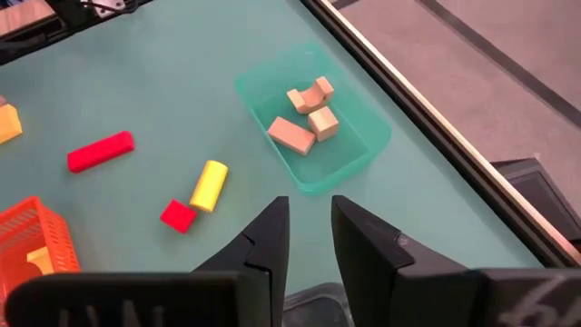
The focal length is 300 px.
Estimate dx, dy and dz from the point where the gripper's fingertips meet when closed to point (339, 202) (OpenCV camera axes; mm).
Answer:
(6, -5, -9)

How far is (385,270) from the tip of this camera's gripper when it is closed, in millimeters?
47

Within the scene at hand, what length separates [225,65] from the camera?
48.7 centimetres

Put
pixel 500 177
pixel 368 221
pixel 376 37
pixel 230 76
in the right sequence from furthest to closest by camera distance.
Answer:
pixel 376 37
pixel 230 76
pixel 500 177
pixel 368 221

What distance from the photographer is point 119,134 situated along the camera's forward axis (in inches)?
16.99

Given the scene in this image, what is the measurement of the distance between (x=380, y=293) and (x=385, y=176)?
33.3 cm

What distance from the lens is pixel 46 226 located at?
0.34m

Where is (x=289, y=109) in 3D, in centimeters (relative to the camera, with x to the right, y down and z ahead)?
(0.1, -7.9, 43.9)

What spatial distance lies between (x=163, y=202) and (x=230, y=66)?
0.784 feet

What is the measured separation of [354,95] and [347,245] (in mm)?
326

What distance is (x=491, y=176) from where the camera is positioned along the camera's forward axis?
35.9 cm

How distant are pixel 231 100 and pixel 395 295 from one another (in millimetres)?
429

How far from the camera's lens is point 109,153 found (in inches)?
16.57

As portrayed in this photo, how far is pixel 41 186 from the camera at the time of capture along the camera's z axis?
421 millimetres

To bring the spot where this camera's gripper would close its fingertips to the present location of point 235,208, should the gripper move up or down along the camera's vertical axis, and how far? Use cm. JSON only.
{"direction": "down", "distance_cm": 4.0}

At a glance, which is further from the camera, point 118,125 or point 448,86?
point 448,86

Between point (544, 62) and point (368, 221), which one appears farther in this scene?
point (544, 62)

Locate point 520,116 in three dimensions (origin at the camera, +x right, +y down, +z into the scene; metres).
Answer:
(1.069, -0.214, 1.351)

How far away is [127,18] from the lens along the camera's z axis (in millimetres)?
558

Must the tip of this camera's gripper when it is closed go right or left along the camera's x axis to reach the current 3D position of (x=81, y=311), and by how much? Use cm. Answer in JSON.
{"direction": "left", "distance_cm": 3.5}

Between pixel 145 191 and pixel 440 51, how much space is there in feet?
5.42

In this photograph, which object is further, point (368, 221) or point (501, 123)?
point (501, 123)

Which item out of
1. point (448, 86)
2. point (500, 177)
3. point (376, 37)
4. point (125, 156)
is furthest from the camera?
point (376, 37)

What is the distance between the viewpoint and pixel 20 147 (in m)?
0.45

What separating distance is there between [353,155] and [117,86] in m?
0.40

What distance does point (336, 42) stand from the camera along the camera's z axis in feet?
1.60

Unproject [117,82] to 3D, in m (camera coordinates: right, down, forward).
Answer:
(-0.287, -0.136, 0.493)
